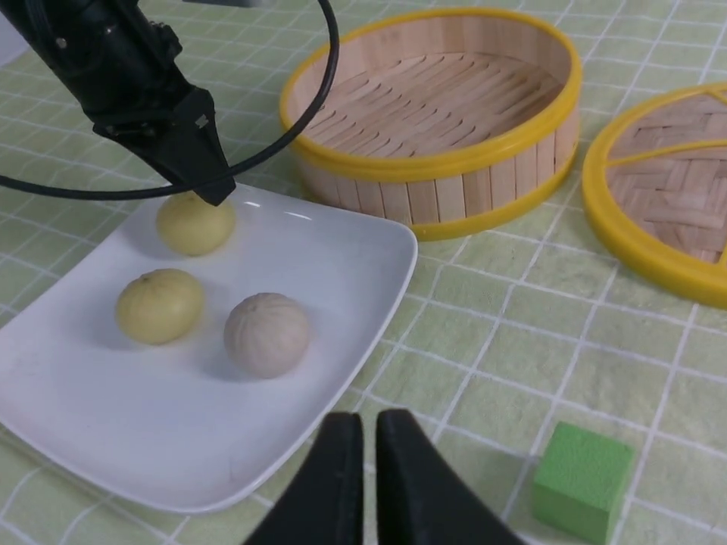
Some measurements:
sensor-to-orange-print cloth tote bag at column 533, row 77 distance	Not in view.
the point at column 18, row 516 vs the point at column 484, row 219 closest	The point at column 18, row 516.
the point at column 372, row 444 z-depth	35.6 cm.
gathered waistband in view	No.
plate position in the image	column 141, row 424
